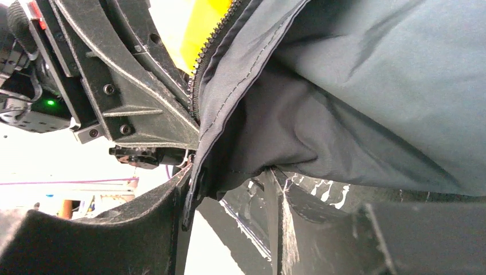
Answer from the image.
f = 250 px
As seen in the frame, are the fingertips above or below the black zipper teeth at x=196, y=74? below
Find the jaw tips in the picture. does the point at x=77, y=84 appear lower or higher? higher
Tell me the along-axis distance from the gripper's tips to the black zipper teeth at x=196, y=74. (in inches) 1.3
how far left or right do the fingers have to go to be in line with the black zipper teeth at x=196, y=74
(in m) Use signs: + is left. 0.017
